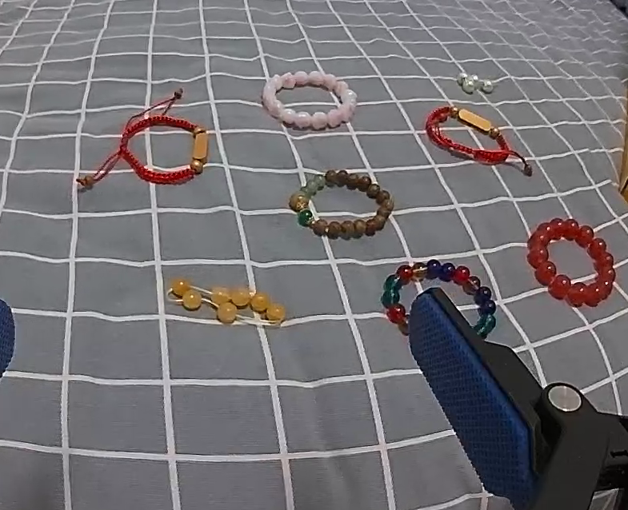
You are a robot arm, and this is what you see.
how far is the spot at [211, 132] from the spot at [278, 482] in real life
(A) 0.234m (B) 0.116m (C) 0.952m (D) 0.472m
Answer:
(A)
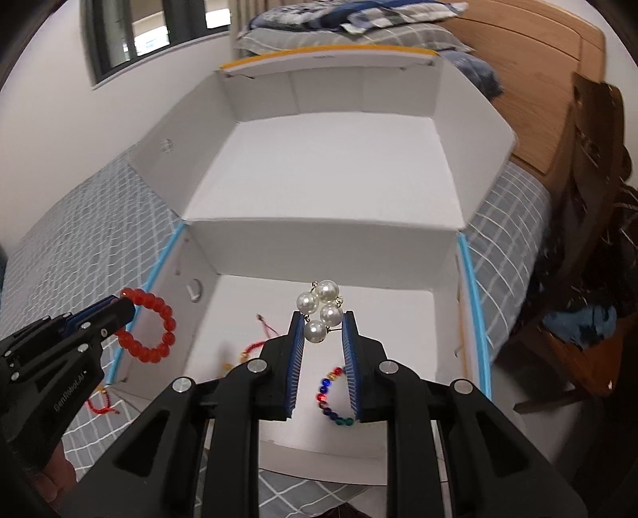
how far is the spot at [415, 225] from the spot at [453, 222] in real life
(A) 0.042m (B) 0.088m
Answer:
(A)
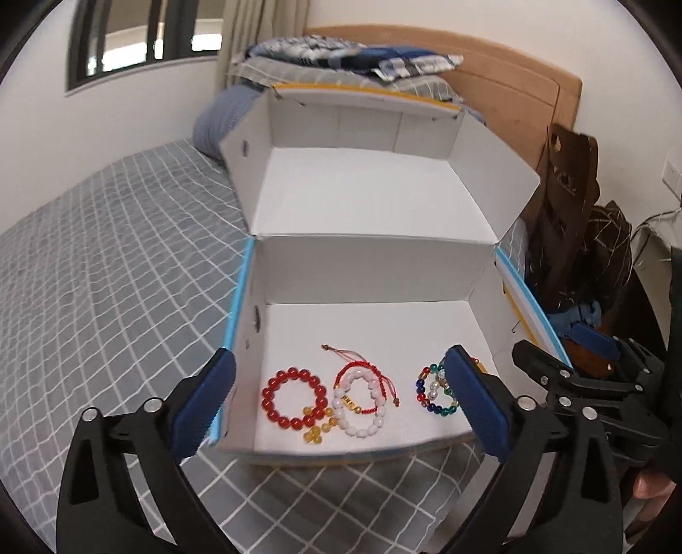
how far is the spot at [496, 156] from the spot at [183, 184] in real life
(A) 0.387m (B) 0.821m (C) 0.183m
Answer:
(B)
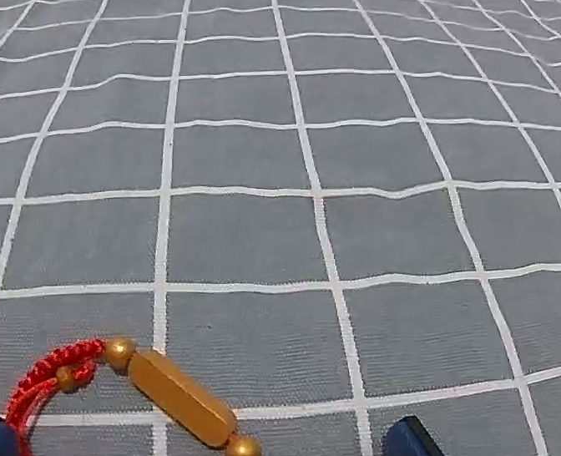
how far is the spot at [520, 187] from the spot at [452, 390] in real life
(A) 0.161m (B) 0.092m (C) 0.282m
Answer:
(B)
